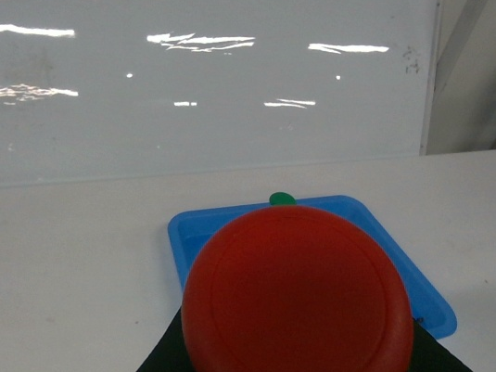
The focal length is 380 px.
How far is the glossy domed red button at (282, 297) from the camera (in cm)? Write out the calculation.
Physical span ~ 3.9 cm
Edge pixels: (184, 297), (407, 297)
Span in pixels = 407 - 184 = 223 px
Distance from the camera = focal length * physical span / span in pixels = 380 * 3.9 / 223 = 6.6 cm
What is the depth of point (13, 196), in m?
0.57
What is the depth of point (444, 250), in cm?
62.8
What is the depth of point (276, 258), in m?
0.07
